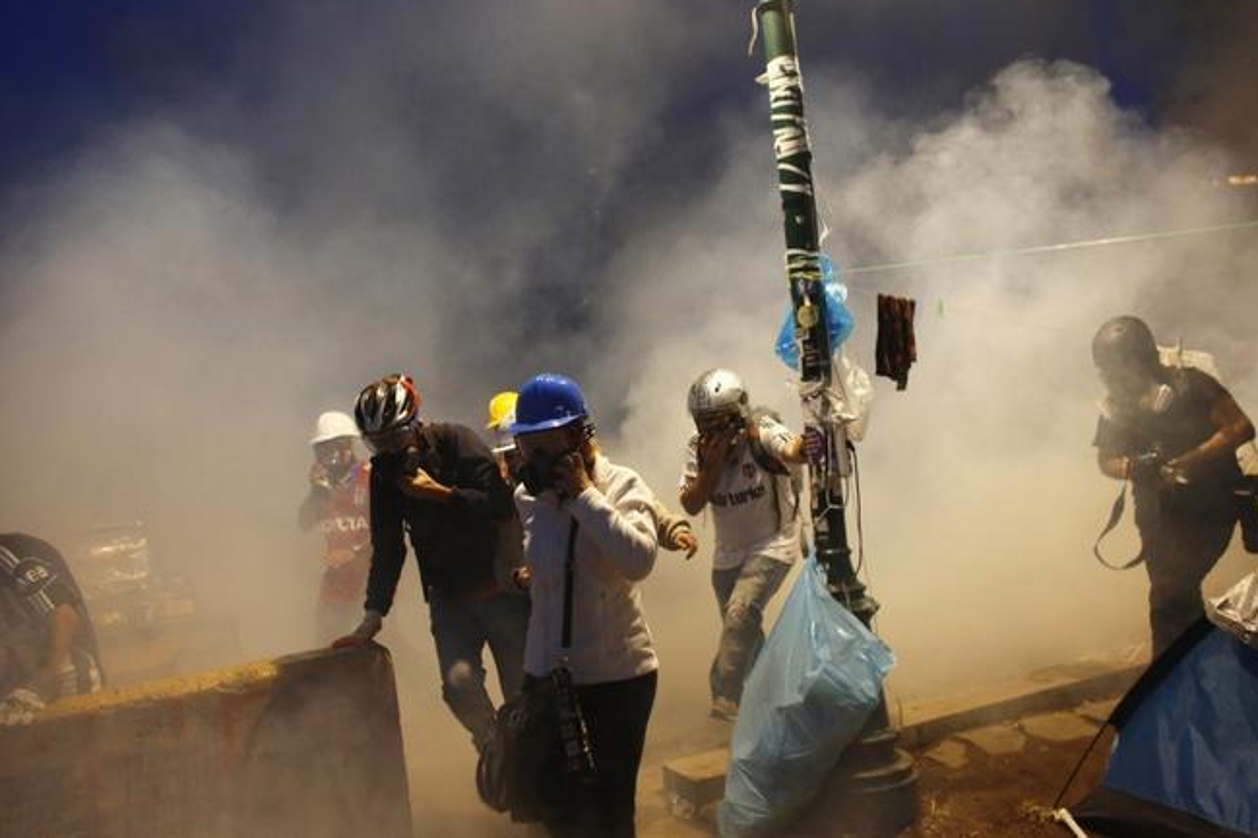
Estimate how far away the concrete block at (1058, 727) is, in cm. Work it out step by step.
Edges: (1026, 735), (1096, 724)
Real size ≈ 34.0 cm
Size in pixels = √((1096 − 1026)² + (735 − 724)²) = 71 px
Focal length ≈ 920 px
Distance from the camera = focal length × real size / size in pixels = 920 × 34.0 / 71 = 440.6 cm
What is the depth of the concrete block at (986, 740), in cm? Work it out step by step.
Edges: (962, 740), (1025, 734)
Real size ≈ 29.9 cm
Size in pixels = √((1025 − 962)² + (740 − 734)²) = 63 px
Distance from the camera = focal length × real size / size in pixels = 920 × 29.9 / 63 = 436.6 cm
